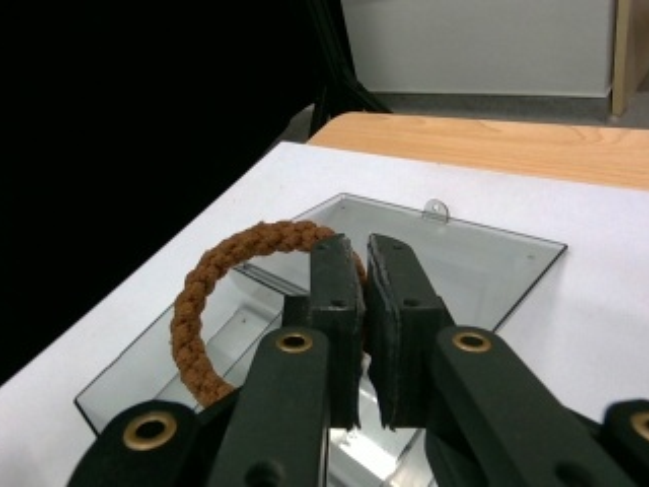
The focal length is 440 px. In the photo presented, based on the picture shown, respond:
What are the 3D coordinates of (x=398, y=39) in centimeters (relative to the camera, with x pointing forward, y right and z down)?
(143.4, 24.1, -66.5)

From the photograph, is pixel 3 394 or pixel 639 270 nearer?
pixel 639 270

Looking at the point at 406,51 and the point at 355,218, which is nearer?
the point at 355,218

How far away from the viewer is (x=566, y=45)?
1182mm

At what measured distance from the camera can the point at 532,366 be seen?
0.22 metres

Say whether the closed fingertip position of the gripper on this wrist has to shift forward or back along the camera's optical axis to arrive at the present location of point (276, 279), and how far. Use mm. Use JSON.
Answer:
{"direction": "forward", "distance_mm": 154}

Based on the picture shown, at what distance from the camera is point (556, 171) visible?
341 mm

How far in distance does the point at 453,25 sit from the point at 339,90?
0.39 meters

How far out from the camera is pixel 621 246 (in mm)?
251

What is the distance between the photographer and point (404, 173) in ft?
1.22

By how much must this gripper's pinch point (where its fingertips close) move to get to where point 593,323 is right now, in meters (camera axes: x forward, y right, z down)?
(0.113, 0.130, 0.035)

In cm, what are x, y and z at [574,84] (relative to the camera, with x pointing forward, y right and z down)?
(124.2, 70.6, -44.9)

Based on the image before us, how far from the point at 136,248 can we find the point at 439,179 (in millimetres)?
688

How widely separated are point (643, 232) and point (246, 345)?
0.25 meters

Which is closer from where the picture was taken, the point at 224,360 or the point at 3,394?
the point at 224,360

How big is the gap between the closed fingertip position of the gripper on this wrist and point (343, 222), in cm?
24.3

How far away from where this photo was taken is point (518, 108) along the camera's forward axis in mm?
1343

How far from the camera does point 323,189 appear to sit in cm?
39.9

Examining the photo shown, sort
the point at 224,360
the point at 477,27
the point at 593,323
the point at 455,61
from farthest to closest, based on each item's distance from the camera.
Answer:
the point at 455,61 > the point at 477,27 > the point at 224,360 > the point at 593,323

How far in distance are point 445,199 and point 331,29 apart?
103.8cm

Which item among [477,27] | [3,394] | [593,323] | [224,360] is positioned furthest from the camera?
[477,27]

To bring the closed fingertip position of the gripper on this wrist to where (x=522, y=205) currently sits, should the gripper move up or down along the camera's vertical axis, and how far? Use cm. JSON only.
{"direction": "up", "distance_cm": 3.2}

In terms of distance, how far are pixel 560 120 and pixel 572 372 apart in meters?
1.24

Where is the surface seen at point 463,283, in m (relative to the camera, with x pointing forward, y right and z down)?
(0.271, 0.085, 0.024)

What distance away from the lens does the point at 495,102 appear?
1406 millimetres

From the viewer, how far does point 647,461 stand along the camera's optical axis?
0.158 feet

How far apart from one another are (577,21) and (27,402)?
1372mm
